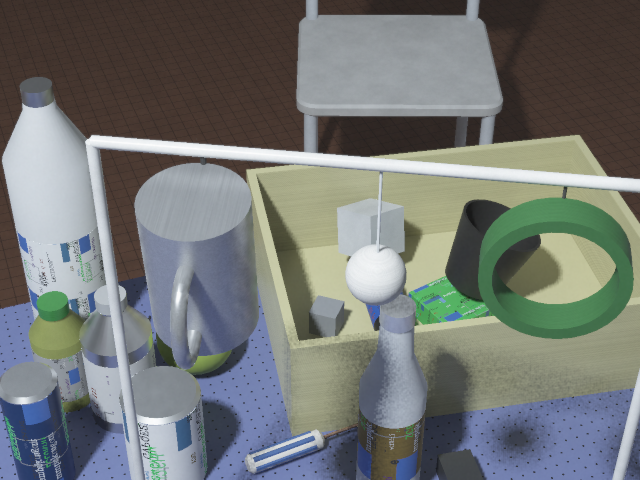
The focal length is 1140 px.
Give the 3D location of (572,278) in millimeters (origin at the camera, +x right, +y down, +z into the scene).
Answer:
(295, 45, 1330)

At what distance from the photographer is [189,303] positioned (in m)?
0.69

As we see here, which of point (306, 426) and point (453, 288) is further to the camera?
point (453, 288)

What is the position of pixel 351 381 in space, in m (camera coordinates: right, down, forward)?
(0.031, 0.138, 1.108)

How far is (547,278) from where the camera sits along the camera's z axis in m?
1.33

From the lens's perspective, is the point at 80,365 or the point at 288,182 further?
the point at 288,182

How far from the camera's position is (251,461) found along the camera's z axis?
1090 millimetres

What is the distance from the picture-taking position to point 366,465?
3.409ft

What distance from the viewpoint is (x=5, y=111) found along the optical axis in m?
3.24

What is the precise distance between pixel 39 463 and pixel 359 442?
0.964 ft

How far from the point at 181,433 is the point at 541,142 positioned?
0.58 meters

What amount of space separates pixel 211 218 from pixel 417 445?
435 millimetres

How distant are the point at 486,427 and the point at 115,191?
194.0 cm

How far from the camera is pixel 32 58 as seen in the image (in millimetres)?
3479

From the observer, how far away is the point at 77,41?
3565 mm

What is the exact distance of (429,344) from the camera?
1.10 m

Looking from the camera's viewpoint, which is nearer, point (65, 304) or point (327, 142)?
point (65, 304)
